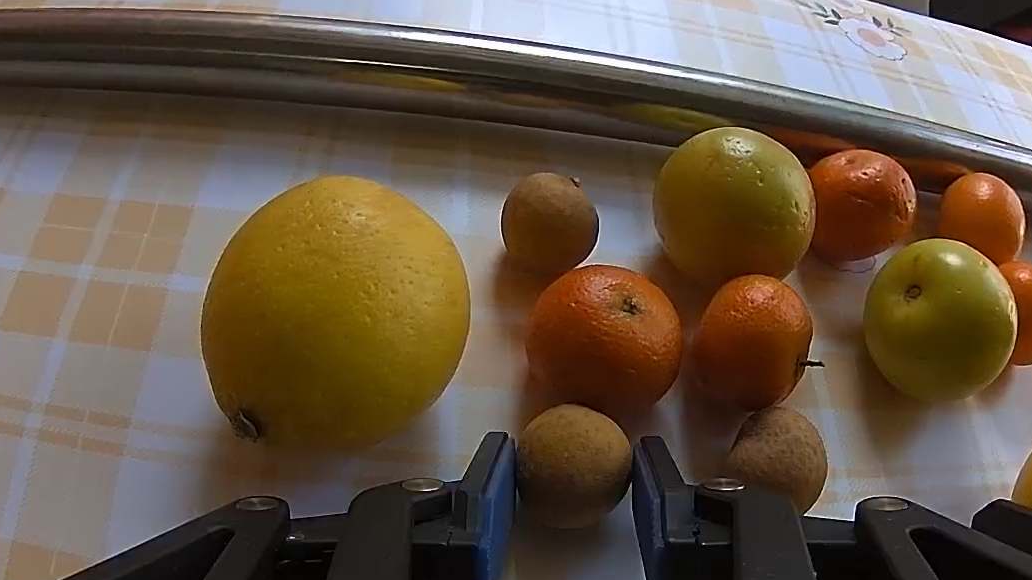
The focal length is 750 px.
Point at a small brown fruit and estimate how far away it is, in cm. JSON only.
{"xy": [574, 458], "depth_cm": 15.0}
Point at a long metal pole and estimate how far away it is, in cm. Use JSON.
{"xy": [196, 52], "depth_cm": 20.6}
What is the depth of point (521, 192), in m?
0.197
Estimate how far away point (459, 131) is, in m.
0.237
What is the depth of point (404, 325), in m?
0.140
